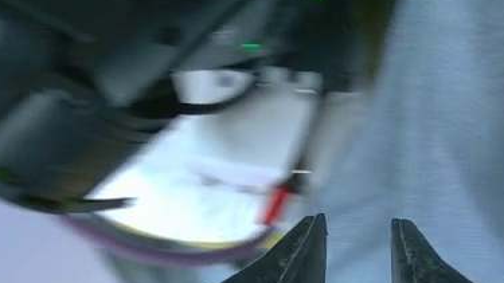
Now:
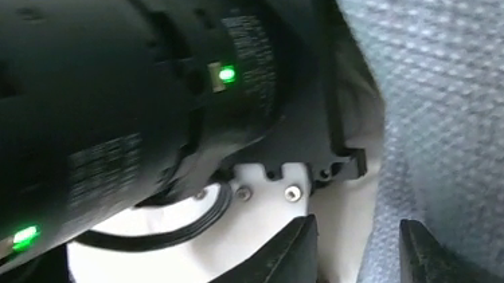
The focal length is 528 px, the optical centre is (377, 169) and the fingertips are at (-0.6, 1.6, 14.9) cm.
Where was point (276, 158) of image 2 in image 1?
[299, 63]
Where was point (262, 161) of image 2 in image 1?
[287, 63]
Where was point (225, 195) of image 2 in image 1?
[247, 84]
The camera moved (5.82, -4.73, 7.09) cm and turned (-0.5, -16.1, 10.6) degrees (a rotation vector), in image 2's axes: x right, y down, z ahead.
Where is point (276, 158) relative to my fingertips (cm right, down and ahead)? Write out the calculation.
In image 1: (299, 63)
Lens distortion: small
With the camera's turn undone = (299, 63) rotated by (0.5, 16.1, -10.6) degrees = (429, 61)
Disparity in x = 429 − 276 = 153 px
Pixels from centre = 429 − 377 = 52 px
Depth = (focal length × move right − pixels from centre × move ahead) ÷ disparity = (528 × 5.82 − 52 × 7.09) ÷ 153 = (3072.96 − 368.68) ÷ 153 = 2704.28 ÷ 153 = 17.7 cm
Right of the camera = (x − centre x) × depth ÷ focal length = (276 − 377) × 17.7 ÷ 528 = -3.4 cm
Down from the camera = (y − centre y) × depth ÷ focal length = (158 − 169) × 17.7 ÷ 528 = -0.4 cm
From the fingertips = (right, down, depth) − fingertips = (-3.4, -0.4, 17.7) − (-0.6, 1.6, 14.9) = (-2.8, -2.0, 2.8) cm
If I closed now, would that point be between the fingertips? no
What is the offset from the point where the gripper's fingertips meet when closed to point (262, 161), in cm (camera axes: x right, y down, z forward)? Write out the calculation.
In image 1: (287, 63)
Lens distortion: small
With the camera's turn undone = (287, 63) rotated by (0.5, 16.1, -10.6) degrees = (417, 64)
Disparity in x = 417 − 262 = 155 px
Pixels from centre = 417 − 377 = 40 px
Depth = (focal length × move right − pixels from centre × move ahead) ÷ disparity = (528 × 5.82 − 40 × 7.09) ÷ 155 = (3072.96 − 283.6) ÷ 155 = 2789.36 ÷ 155 = 18.0 cm
Right of the camera = (x − centre x) × depth ÷ focal length = (262 − 377) × 18.0 ÷ 528 = -3.9 cm
Down from the camera = (y − centre y) × depth ÷ focal length = (161 − 169) × 18.0 ÷ 528 = -0.3 cm
From the fingertips = (right, down, depth) − fingertips = (-3.9, -0.3, 18.0) − (-0.6, 1.6, 14.9) = (-3.3, -1.9, 3.1) cm
If I closed now, would that point be between the fingertips? no
